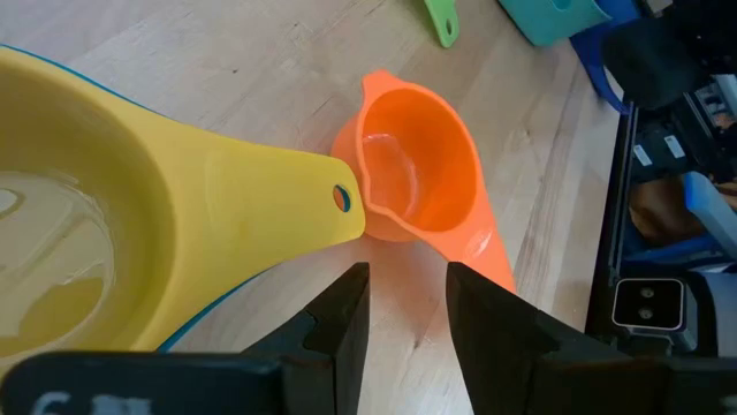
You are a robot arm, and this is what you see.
fingertips → the orange measuring cup at (405, 148): 106 mm
Aim at the yellow cup at (215, 202) image vertical direction: up
